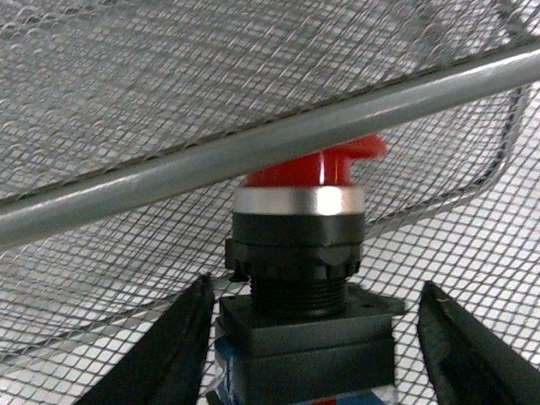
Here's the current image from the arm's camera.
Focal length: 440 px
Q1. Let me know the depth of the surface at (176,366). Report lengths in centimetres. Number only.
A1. 7.7

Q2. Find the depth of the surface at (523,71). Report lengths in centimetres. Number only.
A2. 8.5

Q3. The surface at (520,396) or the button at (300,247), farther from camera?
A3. button at (300,247)

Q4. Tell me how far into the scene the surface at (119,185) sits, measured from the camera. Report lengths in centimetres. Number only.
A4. 8.8

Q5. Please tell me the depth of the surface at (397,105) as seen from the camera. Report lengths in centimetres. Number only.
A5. 8.5

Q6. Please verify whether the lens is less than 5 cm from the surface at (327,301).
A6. no

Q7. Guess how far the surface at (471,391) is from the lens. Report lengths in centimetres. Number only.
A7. 7.9

